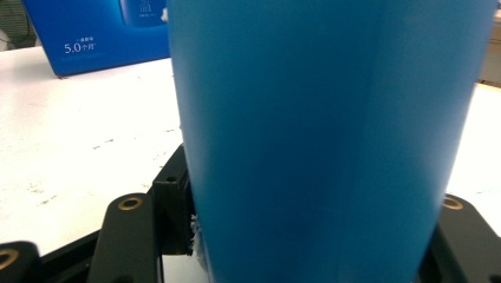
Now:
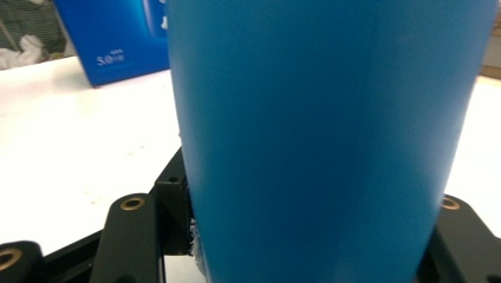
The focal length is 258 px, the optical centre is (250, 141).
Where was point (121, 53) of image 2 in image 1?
[91, 41]
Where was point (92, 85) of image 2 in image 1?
[58, 75]
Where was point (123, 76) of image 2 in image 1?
[94, 66]
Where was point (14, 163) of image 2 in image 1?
out of view
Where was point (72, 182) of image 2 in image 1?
[24, 178]
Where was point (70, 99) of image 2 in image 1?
[31, 90]
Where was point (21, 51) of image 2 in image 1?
out of view
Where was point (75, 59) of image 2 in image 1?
[39, 49]
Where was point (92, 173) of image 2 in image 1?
[50, 168]
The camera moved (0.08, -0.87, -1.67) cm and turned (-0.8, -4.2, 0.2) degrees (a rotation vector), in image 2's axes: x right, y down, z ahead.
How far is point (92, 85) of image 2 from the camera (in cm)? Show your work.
Match in image 1: (58, 75)
Lens distortion: small
Corrected for the turn = (58, 75) rotated by (0.8, 4.2, -0.2) degrees = (85, 75)
Disparity in y = 75 - 85 = -10 px
Pixels from centre = 75 - 141 = -66 px
Depth = (focal length × move down - pixels from centre × move ahead) / disparity = (258 × (-0.87) - (-66) × (-1.67)) / (-10) = (-224.46 - 110.22) / (-10) = -334.68 / (-10) = 33.5 cm
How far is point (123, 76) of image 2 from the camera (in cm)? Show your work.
Match in image 1: (94, 66)
Lens distortion: small
Corrected for the turn = (94, 66) rotated by (0.8, 4.2, -0.2) degrees = (118, 66)
Disparity in y = 66 - 76 = -10 px
Pixels from centre = 66 - 141 = -75 px
Depth = (focal length × move down - pixels from centre × move ahead) / disparity = (258 × (-0.87) - (-75) × (-1.67)) / (-10) = (-224.46 - 125.25) / (-10) = -349.71 / (-10) = 35.0 cm
